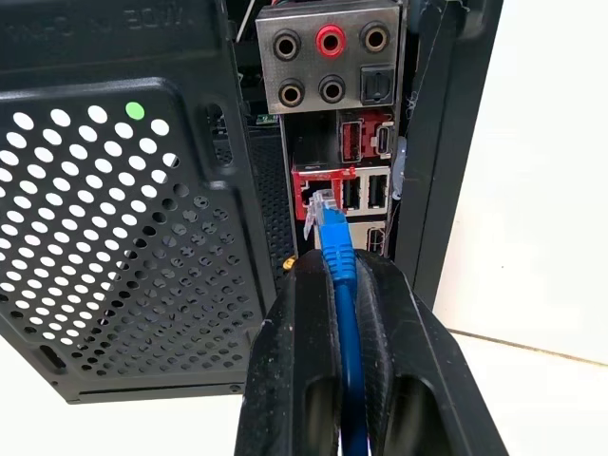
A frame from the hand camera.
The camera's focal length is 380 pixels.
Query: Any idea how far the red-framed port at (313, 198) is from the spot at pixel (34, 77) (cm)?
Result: 8.7
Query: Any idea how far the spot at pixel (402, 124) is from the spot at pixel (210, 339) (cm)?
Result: 12.6
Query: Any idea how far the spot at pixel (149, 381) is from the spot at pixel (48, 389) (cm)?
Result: 6.7
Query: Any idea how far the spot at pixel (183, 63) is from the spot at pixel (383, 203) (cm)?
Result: 7.9
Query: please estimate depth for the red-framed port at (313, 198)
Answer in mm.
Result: 131
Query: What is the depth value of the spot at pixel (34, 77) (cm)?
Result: 9.8
